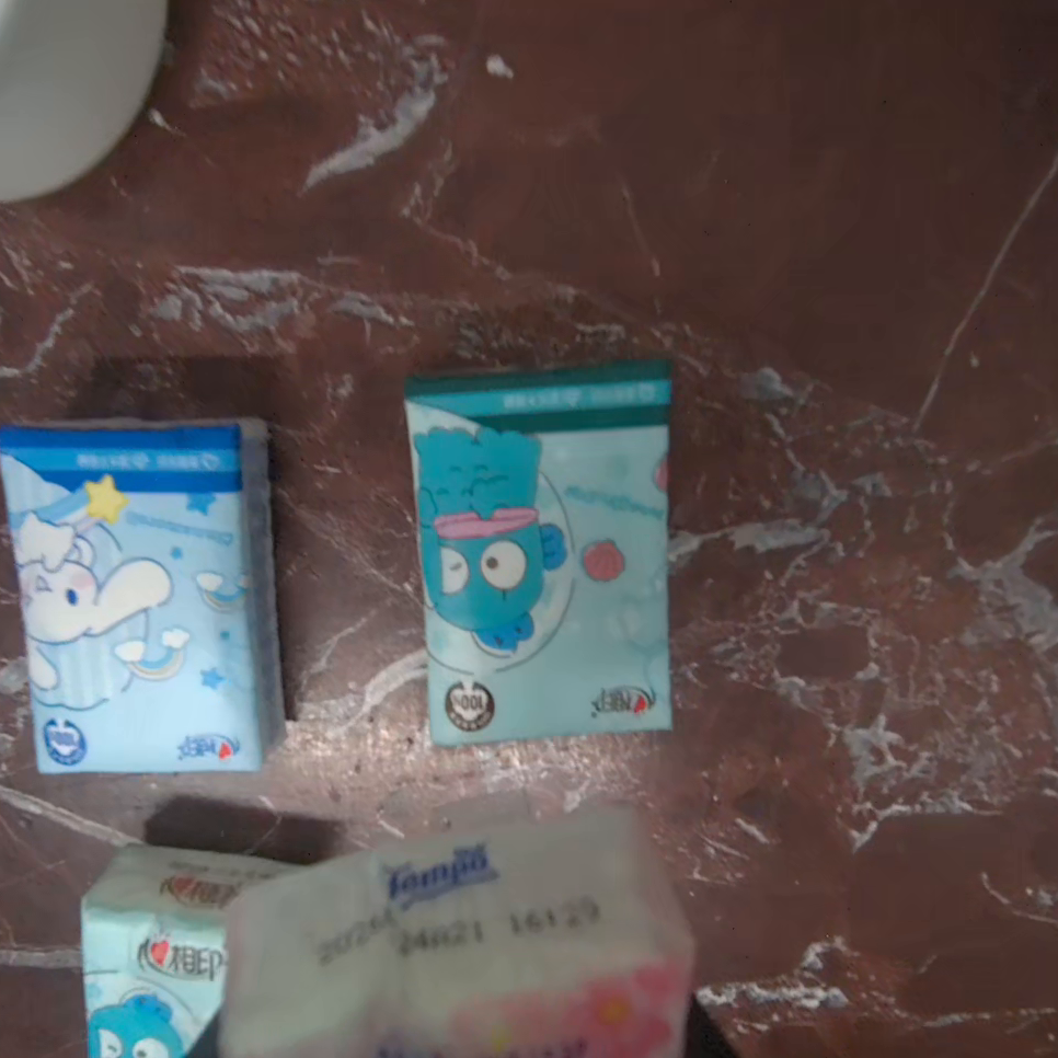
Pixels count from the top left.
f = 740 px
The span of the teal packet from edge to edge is 5.0 centimeters.
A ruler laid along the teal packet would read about 7.0 centimeters.
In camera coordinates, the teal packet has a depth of 14.6 centimeters.
